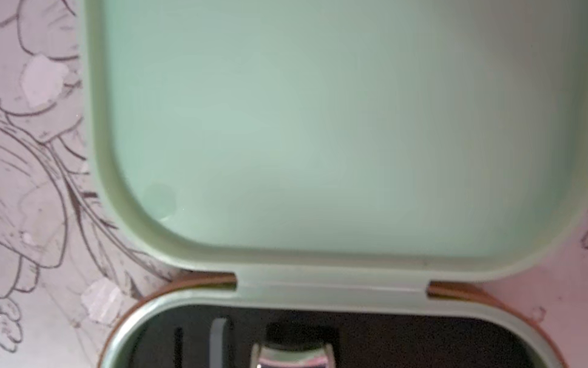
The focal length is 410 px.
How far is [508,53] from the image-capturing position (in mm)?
96

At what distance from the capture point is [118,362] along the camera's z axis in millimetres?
96

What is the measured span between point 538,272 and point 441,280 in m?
0.028

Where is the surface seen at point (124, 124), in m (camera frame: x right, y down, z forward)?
(-0.039, -0.012, 0.095)

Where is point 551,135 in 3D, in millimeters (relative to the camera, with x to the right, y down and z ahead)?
(59, -10, 96)

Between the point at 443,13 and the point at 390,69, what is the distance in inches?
0.63

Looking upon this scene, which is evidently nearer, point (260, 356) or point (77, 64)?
point (260, 356)

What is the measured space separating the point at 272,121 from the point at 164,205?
0.031 metres

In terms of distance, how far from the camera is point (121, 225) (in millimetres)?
93

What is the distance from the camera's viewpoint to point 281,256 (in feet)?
0.307

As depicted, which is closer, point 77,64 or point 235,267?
point 235,267

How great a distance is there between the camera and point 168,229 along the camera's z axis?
96 mm

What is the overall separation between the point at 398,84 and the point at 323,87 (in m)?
0.017

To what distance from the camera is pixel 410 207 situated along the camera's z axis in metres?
0.094

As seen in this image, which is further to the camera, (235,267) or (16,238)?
(16,238)

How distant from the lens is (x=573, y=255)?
103 mm

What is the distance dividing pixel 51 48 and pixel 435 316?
0.390 feet

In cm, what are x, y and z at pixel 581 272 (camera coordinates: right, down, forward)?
(7.3, 2.2, 10.3)

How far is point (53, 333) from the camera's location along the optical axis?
11.3 cm

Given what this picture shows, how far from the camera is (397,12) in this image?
0.308ft
